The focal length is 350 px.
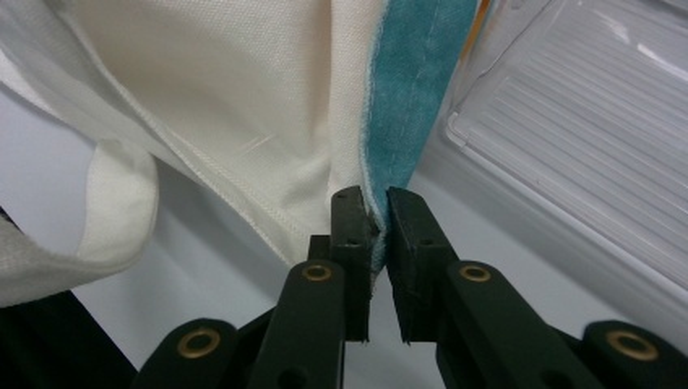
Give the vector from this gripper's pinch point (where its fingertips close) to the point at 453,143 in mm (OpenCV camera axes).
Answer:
(37, -28, 34)

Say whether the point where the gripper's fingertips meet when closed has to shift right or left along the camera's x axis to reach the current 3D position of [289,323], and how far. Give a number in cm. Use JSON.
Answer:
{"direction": "left", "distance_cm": 1.7}

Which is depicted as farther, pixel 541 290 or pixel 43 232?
pixel 43 232

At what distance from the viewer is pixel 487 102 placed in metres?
0.154

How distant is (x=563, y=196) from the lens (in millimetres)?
136

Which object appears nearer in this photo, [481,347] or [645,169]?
[481,347]

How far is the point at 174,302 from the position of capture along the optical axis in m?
0.136

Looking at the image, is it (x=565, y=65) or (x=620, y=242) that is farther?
(x=565, y=65)

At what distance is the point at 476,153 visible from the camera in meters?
0.145

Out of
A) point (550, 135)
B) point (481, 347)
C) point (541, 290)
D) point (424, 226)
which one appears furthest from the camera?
point (550, 135)

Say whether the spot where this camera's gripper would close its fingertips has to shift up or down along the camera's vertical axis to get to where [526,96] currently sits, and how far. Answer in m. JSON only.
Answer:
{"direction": "up", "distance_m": 0.050}

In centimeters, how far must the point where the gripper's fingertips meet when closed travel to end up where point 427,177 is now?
4.0

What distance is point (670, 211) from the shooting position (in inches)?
5.25

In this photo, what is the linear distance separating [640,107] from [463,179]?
0.089 meters

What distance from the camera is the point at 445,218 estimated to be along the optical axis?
13.4 cm

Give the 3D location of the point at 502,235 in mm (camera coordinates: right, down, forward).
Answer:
(59, 16, 131)

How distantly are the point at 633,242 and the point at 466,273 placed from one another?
0.103 meters

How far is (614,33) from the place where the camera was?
170mm

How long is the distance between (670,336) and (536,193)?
0.062 meters

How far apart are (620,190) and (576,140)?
0.025 m

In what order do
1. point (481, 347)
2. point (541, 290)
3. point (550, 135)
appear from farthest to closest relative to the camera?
point (550, 135)
point (541, 290)
point (481, 347)

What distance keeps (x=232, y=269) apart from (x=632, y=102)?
0.607 ft

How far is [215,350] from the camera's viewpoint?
0.172ft

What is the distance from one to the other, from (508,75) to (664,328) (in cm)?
11.3

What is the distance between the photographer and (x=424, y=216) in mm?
85

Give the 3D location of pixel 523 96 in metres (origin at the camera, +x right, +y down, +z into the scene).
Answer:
(0.079, -0.043, 0.155)

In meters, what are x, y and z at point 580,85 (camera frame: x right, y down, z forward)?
(0.107, -0.049, 0.158)
